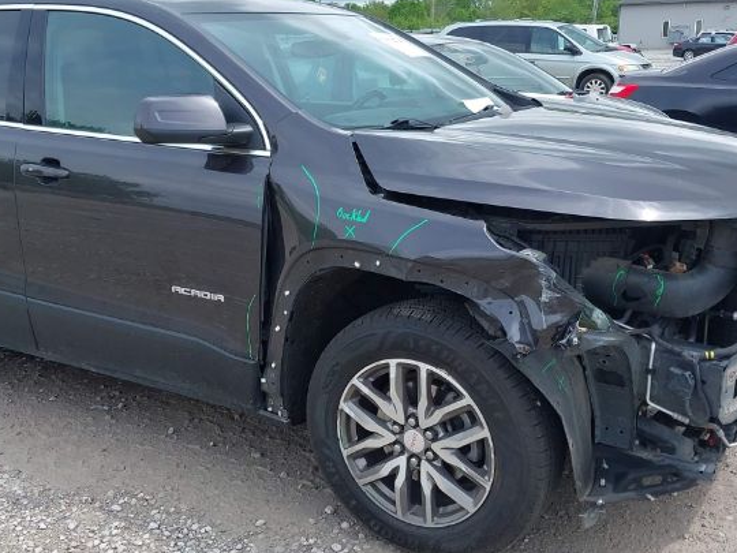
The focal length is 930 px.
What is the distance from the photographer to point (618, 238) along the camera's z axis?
125 inches

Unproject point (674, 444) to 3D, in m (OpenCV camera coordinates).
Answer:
(0.96, 0.53, 3.02)

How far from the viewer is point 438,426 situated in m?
3.10

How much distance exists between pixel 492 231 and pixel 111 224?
153 cm

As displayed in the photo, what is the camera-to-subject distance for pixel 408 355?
3.03m

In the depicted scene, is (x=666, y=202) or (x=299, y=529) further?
(x=299, y=529)

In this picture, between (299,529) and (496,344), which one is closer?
(496,344)

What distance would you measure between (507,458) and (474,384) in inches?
9.9

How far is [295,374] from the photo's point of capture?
3366 millimetres

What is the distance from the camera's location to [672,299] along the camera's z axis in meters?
3.00

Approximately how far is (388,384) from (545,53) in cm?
1803

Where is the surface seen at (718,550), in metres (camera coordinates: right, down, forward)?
(1.19, 0.94, 3.30)

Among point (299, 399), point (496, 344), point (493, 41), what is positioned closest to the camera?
point (496, 344)

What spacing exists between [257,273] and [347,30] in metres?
1.44

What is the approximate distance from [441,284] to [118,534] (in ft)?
5.01

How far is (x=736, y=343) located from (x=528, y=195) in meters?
0.84

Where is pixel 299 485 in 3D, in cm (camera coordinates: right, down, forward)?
(-28, 84, 373)

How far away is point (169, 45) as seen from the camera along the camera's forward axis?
138 inches

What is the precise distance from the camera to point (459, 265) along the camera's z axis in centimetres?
285

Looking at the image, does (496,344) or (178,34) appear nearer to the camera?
(496,344)

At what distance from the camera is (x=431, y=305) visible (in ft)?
10.1

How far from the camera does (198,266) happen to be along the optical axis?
339 cm

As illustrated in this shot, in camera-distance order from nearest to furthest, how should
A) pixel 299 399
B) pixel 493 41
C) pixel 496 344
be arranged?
pixel 496 344
pixel 299 399
pixel 493 41
